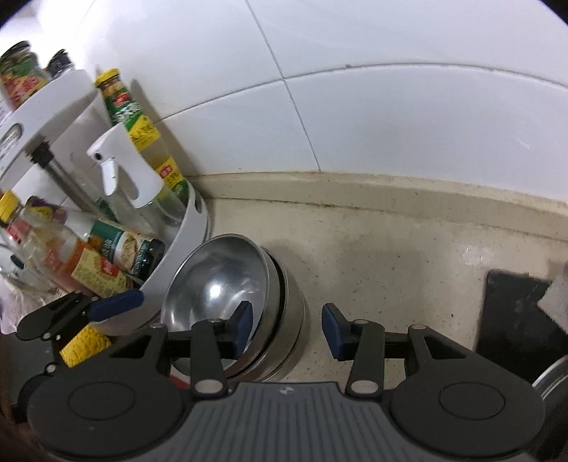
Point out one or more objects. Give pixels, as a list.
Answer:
- black mat (514, 320)

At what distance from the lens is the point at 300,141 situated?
0.286 metres

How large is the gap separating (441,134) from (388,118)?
0.172 ft

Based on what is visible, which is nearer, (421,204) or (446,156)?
(446,156)

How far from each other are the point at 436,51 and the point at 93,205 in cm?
44.4

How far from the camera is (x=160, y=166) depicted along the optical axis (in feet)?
1.107

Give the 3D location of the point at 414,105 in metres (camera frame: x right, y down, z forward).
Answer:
(0.113, -0.122, 0.187)

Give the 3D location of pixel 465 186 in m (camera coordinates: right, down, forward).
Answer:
(0.184, -0.060, 0.217)

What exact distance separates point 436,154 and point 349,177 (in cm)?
10.5

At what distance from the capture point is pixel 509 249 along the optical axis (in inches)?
7.84

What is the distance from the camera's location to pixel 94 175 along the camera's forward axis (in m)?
0.298

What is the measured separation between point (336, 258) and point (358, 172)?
101 millimetres

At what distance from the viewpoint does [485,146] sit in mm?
175

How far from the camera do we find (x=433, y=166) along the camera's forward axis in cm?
22.7

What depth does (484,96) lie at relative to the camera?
14.1cm

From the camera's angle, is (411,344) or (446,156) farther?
(446,156)

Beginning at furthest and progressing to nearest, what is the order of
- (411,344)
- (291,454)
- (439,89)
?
(439,89), (411,344), (291,454)

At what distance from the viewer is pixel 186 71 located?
0.255 m
